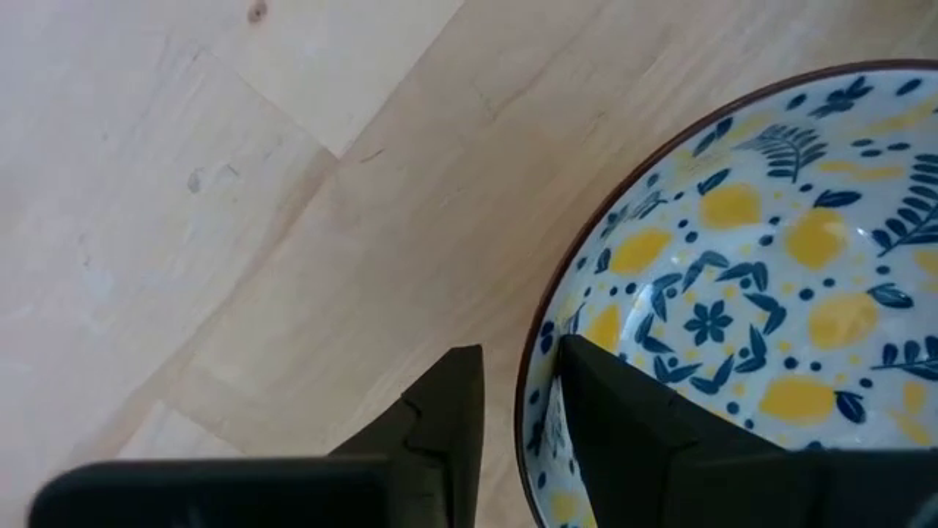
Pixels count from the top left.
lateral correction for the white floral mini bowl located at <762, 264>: right
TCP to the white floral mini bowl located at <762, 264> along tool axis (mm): 19
